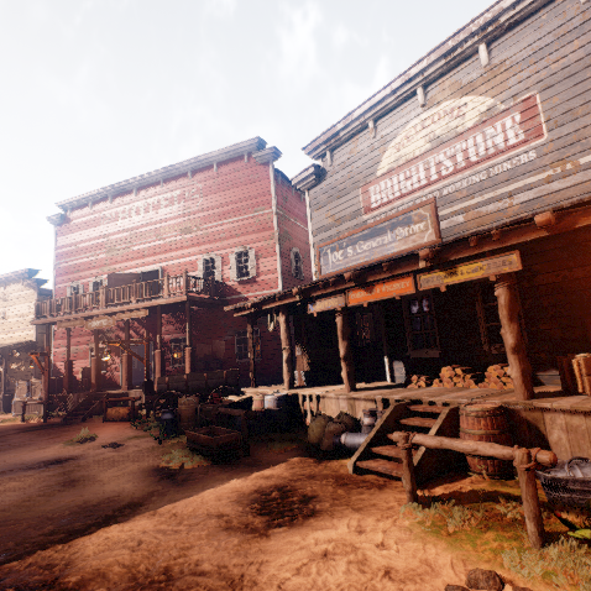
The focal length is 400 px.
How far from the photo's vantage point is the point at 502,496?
5091 millimetres

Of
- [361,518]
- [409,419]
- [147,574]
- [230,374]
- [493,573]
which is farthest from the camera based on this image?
[230,374]

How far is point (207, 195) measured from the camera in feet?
69.2

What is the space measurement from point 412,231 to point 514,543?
5.26 meters

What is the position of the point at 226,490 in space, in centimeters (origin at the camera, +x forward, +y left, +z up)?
(652, 110, -311)

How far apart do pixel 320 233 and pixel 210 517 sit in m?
9.42

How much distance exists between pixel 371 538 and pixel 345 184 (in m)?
9.91

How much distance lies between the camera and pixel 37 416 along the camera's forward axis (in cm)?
1922

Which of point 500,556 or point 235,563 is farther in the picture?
point 235,563

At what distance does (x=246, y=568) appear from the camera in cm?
410

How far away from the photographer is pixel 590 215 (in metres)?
5.30

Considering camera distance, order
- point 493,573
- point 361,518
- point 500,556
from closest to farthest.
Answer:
point 493,573
point 500,556
point 361,518

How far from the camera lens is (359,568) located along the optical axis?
388cm

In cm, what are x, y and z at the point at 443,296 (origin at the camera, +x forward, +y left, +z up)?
(943, -353, 1)

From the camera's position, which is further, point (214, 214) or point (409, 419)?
point (214, 214)

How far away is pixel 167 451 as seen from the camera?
9652 mm

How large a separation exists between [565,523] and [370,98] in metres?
10.4

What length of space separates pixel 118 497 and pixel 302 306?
9311 millimetres

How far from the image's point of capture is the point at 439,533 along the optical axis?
174 inches

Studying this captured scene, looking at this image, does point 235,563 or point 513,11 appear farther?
point 513,11

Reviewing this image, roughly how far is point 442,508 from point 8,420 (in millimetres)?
20906

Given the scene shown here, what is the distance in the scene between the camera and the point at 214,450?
8.14 metres

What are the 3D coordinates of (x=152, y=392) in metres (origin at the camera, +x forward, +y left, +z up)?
(14.57, 5.18, -3.48)
